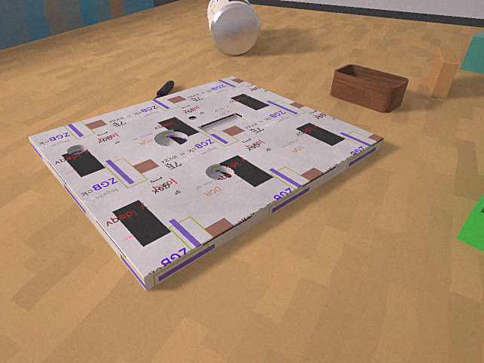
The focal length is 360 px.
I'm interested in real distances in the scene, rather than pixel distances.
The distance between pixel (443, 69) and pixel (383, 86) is 7.8 cm.
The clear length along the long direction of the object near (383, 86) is 6.1 cm.
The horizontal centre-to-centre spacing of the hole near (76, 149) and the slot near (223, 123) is 11.9 cm.
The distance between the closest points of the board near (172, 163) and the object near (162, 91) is 0.4 cm.
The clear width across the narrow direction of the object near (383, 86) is 3.1 cm.
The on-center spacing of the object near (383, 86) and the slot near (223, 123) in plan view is 16.4 cm.
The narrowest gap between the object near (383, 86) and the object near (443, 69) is 4.1 cm.
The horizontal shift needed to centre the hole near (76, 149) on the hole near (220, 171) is 11.1 cm.
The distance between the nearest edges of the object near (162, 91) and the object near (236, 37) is 11.4 cm.
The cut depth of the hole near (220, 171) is 0.7 cm.
